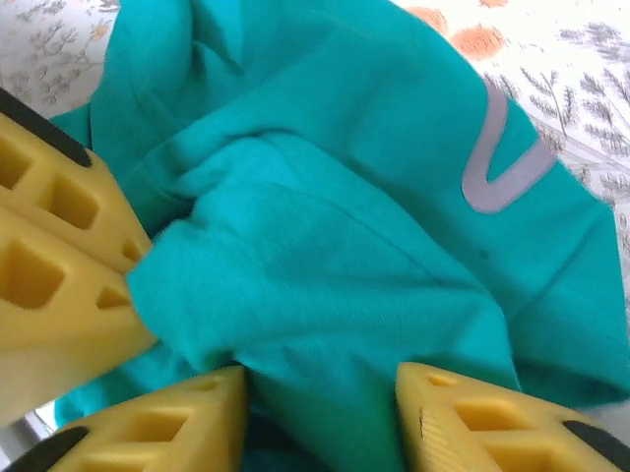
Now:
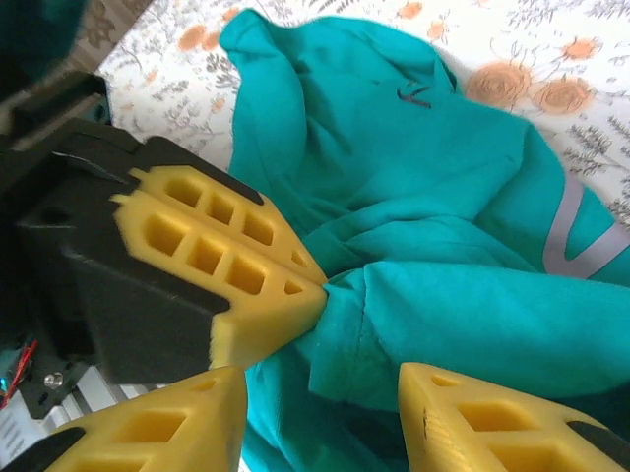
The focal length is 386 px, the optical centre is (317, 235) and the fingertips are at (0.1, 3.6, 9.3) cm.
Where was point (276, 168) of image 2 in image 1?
[146, 83]
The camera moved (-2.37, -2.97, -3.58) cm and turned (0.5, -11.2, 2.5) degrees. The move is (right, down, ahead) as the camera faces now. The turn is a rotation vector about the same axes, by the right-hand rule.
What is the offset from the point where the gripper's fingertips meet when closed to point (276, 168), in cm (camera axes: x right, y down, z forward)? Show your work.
Same point in image 1: (146, 83)
Lens distortion: small
Corrected for the turn = (146, 83) rotated by (-0.5, 11.2, -2.5) degrees = (225, 102)
Shift in y = 102 - 168 = -66 px
Pixels from centre = 102 - 235 = -133 px
Depth = (focal length * move down - pixels from centre * move ahead) / shift = (386 * (-2.97) - (-133) * (-3.58)) / (-66) = (-1146.42 - 476.14) / (-66) = -1622.56 / (-66) = 24.6 cm
Right of the camera = (x - centre x) * depth / focal length = (276 - 317) * 24.6 / 386 = -2.6 cm
Down from the camera = (y - centre y) * depth / focal length = (168 - 235) * 24.6 / 386 = -4.3 cm
From the fingertips = (right, down, depth) - fingertips = (-2.6, -4.3, 24.6) - (0.1, 3.6, 9.3) = (-2.7, -7.9, 15.3) cm
Between the fingers? no
